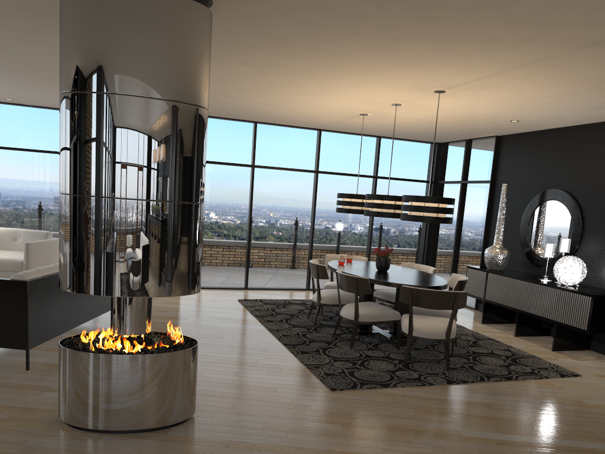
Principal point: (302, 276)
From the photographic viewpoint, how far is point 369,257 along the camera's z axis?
367 inches

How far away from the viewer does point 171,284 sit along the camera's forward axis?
327 cm

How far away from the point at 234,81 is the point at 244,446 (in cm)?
388

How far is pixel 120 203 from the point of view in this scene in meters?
3.08

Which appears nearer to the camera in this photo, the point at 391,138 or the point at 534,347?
the point at 534,347

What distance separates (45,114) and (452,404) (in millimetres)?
7788

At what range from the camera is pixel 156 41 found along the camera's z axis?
2997 millimetres

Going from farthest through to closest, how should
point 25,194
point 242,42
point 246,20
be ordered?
point 25,194
point 242,42
point 246,20

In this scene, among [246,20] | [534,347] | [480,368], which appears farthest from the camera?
[534,347]

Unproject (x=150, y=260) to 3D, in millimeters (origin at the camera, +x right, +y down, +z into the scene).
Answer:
(-925, -98, 3183)

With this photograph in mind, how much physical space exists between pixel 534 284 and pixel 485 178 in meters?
2.45

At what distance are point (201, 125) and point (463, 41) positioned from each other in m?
1.95

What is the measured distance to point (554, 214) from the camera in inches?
272

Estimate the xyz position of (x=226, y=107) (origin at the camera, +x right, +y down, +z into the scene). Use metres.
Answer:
(-1.05, -2.35, 7.24)

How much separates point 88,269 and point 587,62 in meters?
3.88

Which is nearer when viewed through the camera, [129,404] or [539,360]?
[129,404]

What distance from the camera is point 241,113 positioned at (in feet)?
25.0

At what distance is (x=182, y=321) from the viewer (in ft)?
20.7

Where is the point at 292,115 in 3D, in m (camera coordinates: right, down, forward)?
(-0.14, -2.32, 7.49)

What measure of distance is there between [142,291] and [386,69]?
9.58 ft

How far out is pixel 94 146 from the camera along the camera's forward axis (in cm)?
303

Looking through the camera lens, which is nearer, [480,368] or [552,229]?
[480,368]

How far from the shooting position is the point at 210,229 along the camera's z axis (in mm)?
8437
